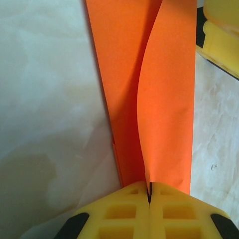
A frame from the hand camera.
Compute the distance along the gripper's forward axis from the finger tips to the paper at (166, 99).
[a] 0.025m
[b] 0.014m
a
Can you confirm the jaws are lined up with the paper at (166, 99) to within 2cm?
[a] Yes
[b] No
b
